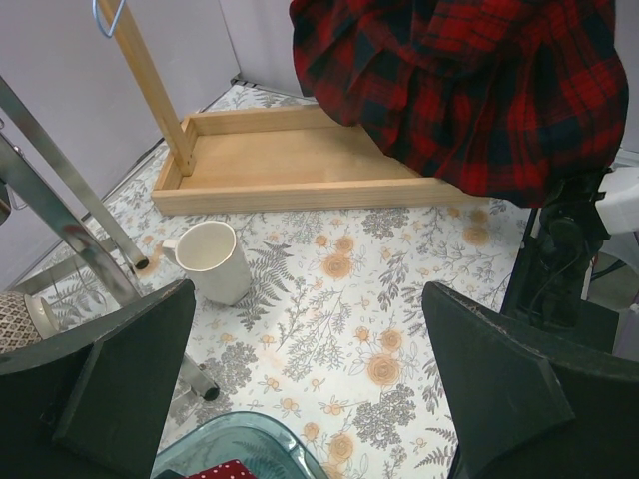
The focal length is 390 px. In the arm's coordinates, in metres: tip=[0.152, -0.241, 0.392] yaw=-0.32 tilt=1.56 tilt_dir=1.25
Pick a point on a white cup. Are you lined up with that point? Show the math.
White cup: pixel (207, 251)
Going straight down, the gripper lands at: (342, 469)
Offset right in the image ≈ -0.172 m
Offset up in the image ≈ 0.252 m
Image right, in the arm's axes = (cos(yaw), sin(yaw)) = (cos(-0.32), sin(-0.32)) = (0.949, -0.315)
Image up, in the arm's axes = (-sin(yaw), cos(yaw)) = (0.315, 0.949)
Move = offset right · image right + offset up · image up = -0.172 · (0.949, -0.315) + 0.252 · (0.315, 0.949) = (-0.084, 0.293) m
Goal = tip + move = (0.152, -0.241) + (-0.084, 0.293) = (0.068, 0.052) m
Distance to move = √((-0.084)² + 0.293²) = 0.305 m
Lined up (within 0.02 m)? 0.305 ≥ 0.02, so no
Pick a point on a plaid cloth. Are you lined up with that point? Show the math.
Plaid cloth: pixel (497, 97)
Going straight down, the gripper lands at: (342, 469)
Offset right in the image ≈ 0.212 m
Offset up in the image ≈ 0.355 m
Image right, in the arm's axes = (cos(yaw), sin(yaw)) = (cos(-0.32), sin(-0.32)) = (0.949, -0.315)
Image up, in the arm's axes = (-sin(yaw), cos(yaw)) = (0.315, 0.949)
Move = offset right · image right + offset up · image up = 0.212 · (0.949, -0.315) + 0.355 · (0.315, 0.949) = (0.313, 0.270) m
Goal = tip + move = (0.152, -0.241) + (0.313, 0.270) = (0.465, 0.029) m
Distance to move = √(0.313² + 0.270²) = 0.413 m
Lined up (within 0.02 m)? 0.413 ≥ 0.02, so no
